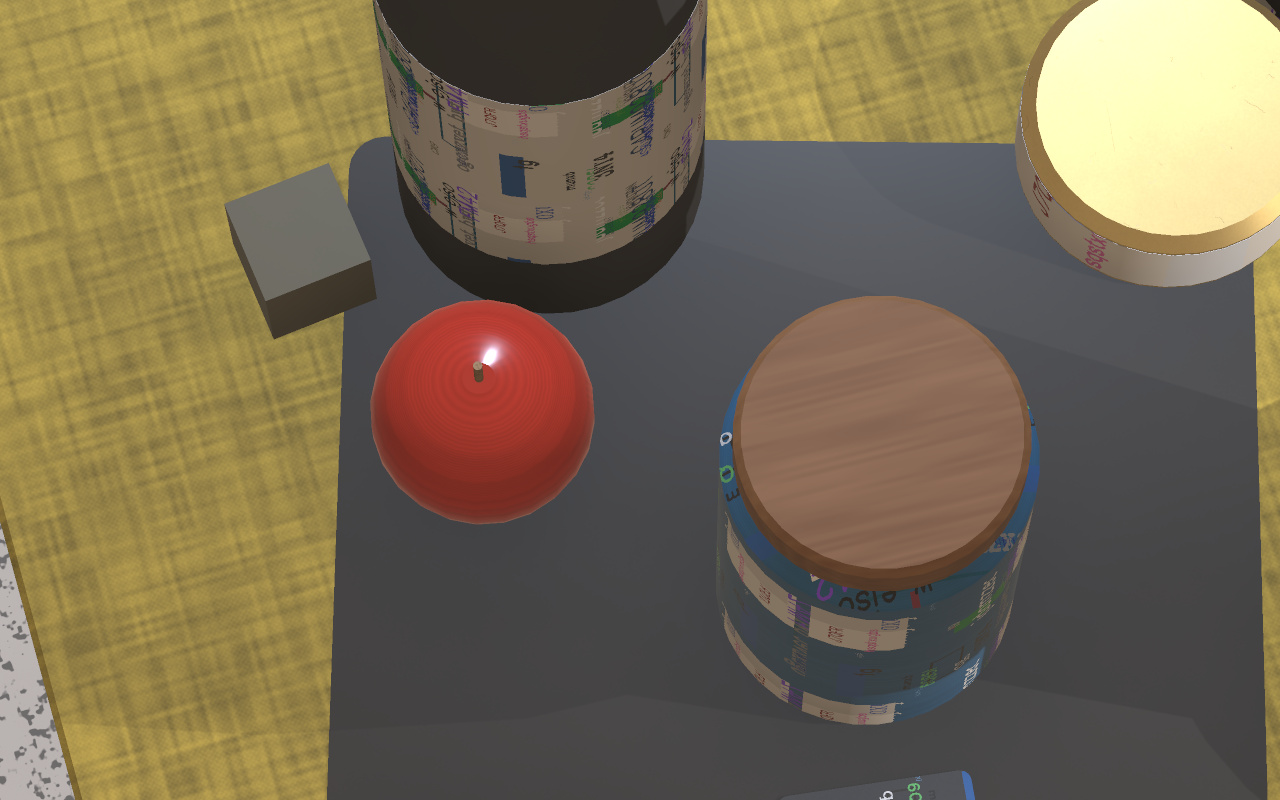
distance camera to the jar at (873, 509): 4 ft.
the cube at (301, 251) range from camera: 5 ft.
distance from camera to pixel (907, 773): 5 ft.
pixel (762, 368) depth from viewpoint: 4 ft.
